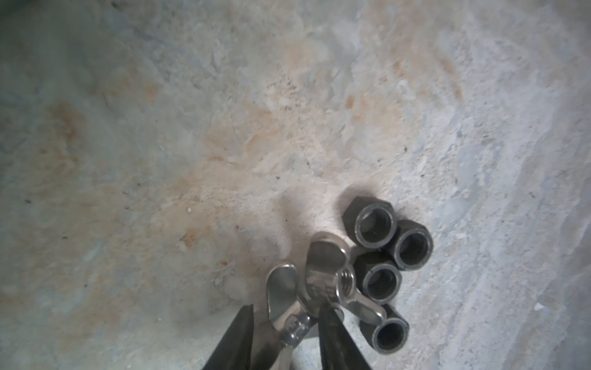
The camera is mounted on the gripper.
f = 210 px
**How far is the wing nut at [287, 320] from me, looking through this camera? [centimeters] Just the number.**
9.9

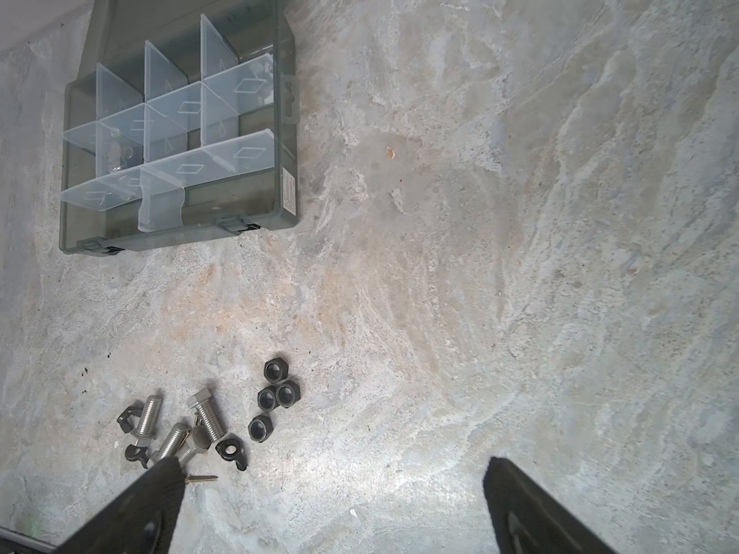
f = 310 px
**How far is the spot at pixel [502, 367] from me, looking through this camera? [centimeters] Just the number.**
25.2

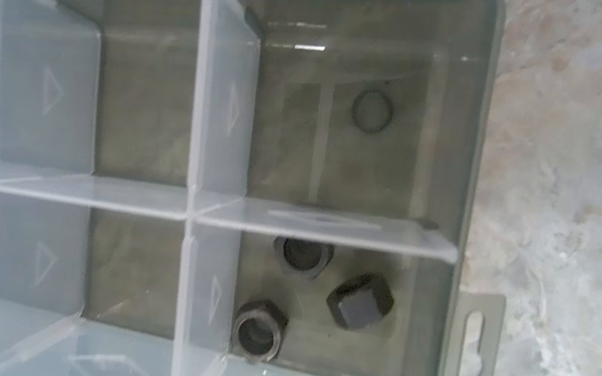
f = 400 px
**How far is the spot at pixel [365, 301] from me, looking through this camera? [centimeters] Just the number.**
14.6

